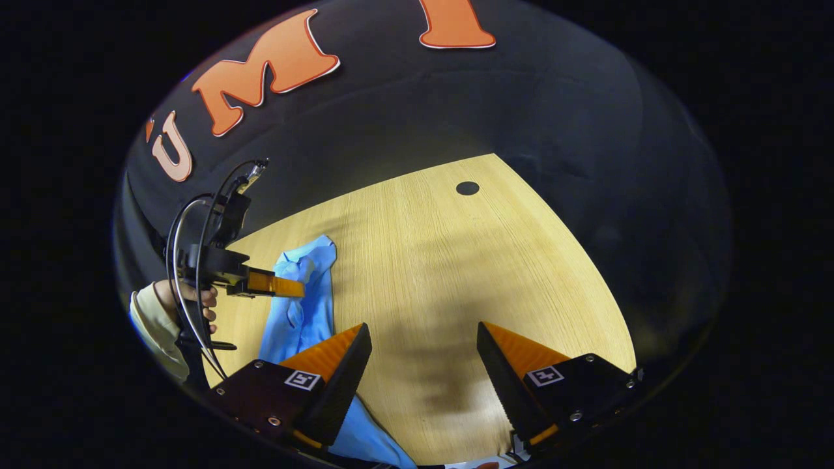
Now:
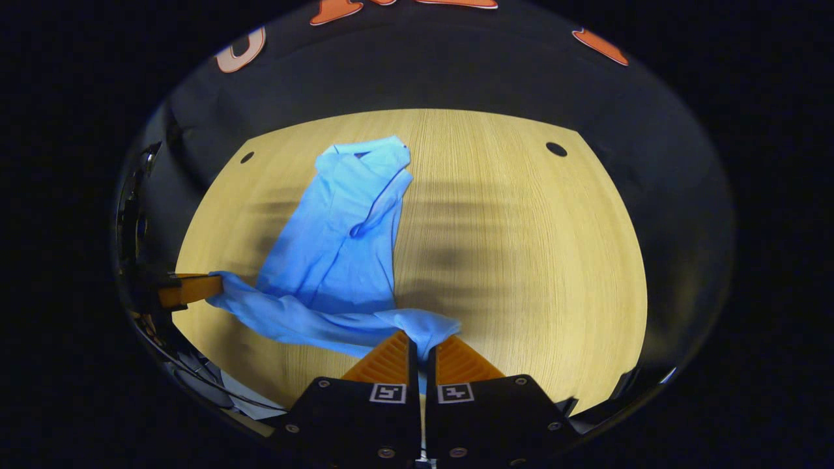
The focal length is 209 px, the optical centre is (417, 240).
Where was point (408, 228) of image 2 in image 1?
[341, 312]
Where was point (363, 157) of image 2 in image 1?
[301, 262]
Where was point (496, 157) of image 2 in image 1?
[405, 224]
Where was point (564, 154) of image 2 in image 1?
[476, 189]
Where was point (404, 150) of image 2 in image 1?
[330, 247]
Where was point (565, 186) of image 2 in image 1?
[475, 227]
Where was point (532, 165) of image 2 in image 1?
[438, 218]
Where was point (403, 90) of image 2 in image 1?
[320, 184]
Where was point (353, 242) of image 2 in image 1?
[307, 330]
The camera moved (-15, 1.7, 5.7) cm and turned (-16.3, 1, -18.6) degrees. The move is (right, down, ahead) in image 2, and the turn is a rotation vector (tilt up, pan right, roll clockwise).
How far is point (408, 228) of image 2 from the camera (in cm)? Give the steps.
Match in image 1: (341, 312)
Lens distortion: too large to triangulate
Depth by eye ≈ 28.9 cm
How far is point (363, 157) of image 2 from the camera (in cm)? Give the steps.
Match in image 1: (301, 262)
Lens distortion: too large to triangulate
Depth by eye ≈ 36.0 cm
